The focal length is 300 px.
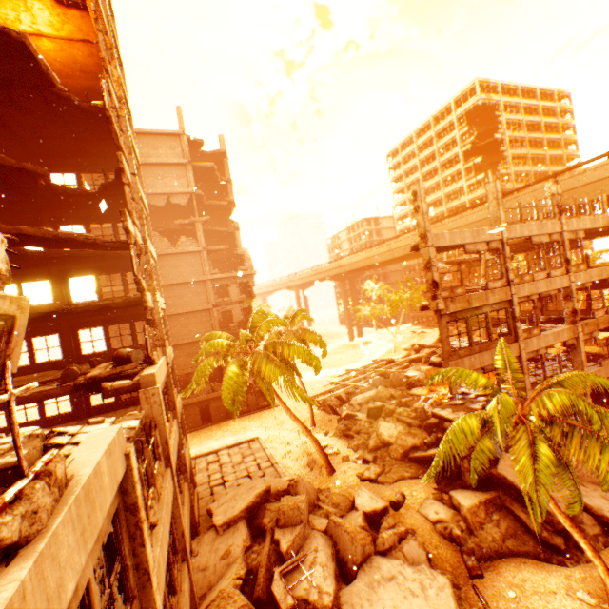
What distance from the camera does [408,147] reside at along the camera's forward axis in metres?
71.2

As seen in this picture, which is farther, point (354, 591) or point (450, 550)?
point (450, 550)

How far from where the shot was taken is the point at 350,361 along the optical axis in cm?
6256

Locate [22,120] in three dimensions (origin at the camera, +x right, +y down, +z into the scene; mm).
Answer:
(-12769, -8333, 13781)

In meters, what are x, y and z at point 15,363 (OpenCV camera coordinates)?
(-6.51, 1.32, 6.86)

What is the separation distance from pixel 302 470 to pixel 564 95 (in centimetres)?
8128

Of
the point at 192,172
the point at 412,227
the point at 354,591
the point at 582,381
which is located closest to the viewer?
the point at 582,381

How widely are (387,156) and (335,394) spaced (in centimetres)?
6321

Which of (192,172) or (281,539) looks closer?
(281,539)

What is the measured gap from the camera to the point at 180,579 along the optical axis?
876 cm

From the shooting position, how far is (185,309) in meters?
31.5

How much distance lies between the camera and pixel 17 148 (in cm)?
1573

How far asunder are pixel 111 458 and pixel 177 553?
25.0ft

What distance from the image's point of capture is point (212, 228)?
36.4 metres

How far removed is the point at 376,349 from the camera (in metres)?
67.8

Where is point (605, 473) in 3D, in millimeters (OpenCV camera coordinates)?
(8793, 4932, 8891)

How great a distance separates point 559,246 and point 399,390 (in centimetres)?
1799

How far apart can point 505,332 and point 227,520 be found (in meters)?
19.0

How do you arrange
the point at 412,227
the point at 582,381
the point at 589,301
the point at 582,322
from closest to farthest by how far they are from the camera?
the point at 582,381, the point at 582,322, the point at 589,301, the point at 412,227

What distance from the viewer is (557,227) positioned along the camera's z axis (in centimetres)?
1766

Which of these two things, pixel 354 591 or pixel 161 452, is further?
pixel 354 591

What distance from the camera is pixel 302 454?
876 inches

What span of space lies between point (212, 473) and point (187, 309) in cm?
1631
